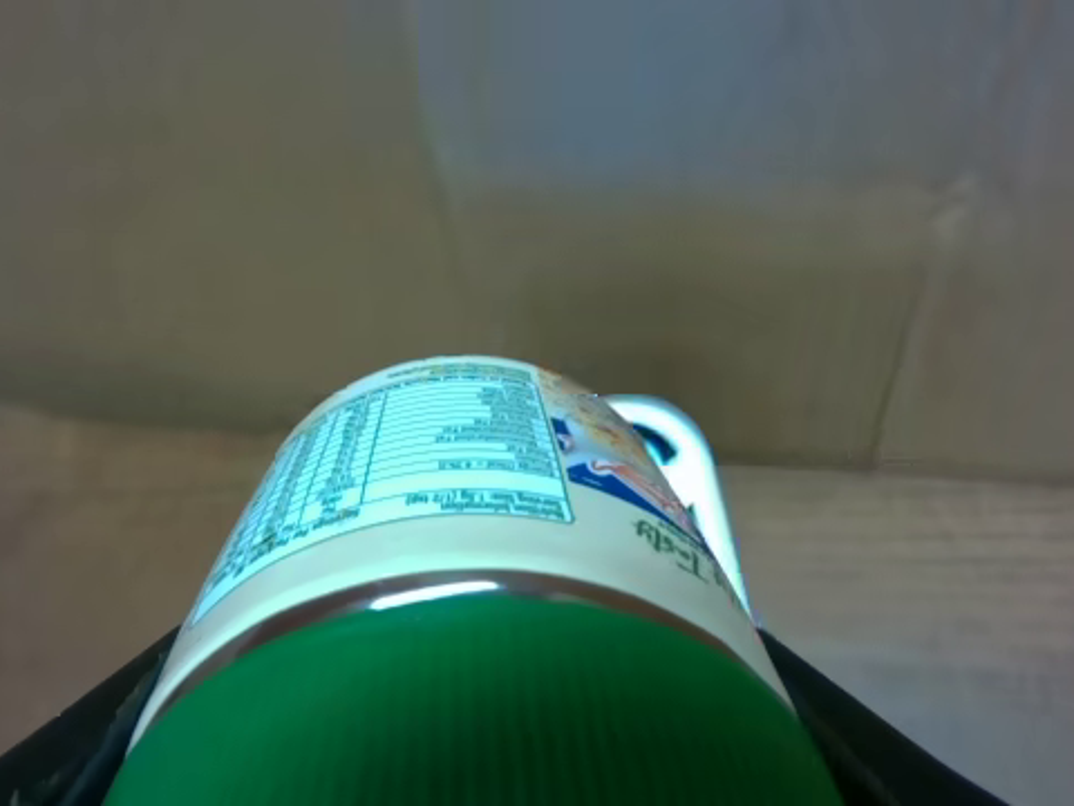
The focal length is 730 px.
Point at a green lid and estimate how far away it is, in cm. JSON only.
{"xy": [493, 697], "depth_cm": 5.6}
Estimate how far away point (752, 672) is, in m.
0.067
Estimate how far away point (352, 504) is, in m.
0.077
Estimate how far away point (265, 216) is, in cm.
25.6
